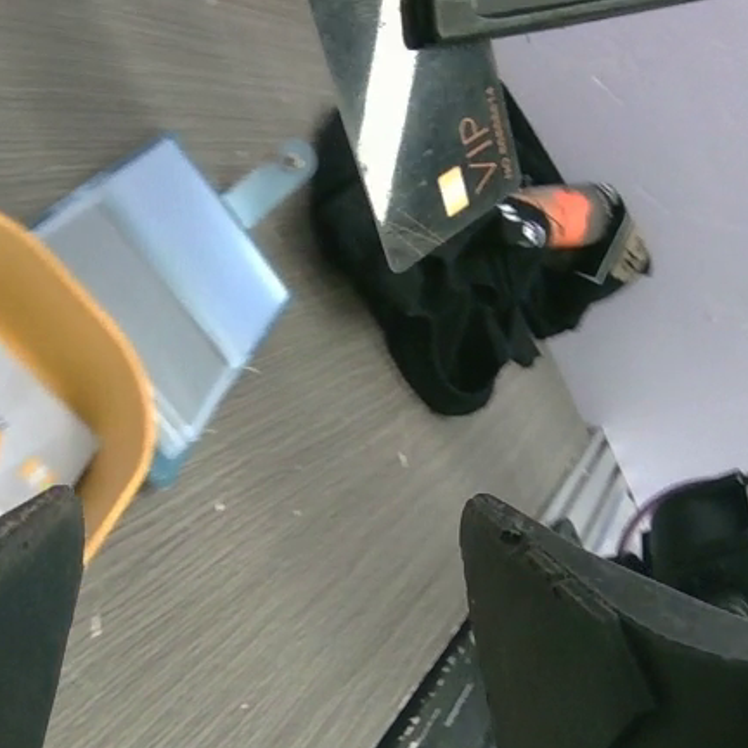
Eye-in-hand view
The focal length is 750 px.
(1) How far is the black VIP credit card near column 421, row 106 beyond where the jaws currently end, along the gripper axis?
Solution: about 96 mm
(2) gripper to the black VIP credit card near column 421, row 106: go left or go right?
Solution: right
